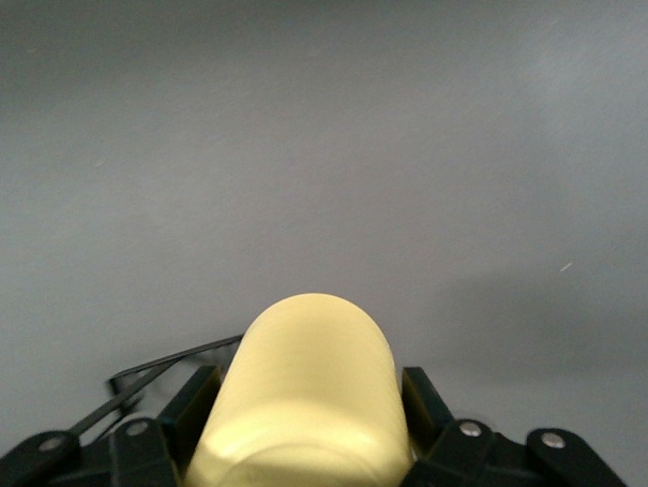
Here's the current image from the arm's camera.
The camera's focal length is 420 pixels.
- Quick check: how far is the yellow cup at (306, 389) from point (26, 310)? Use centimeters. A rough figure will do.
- Around 38cm
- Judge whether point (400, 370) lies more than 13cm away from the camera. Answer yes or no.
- Yes
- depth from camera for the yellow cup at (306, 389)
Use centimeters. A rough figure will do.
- Around 11cm
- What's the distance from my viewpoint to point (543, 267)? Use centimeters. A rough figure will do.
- Around 30cm
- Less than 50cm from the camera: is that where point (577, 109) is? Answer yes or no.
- Yes
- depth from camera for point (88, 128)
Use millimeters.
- Around 352mm
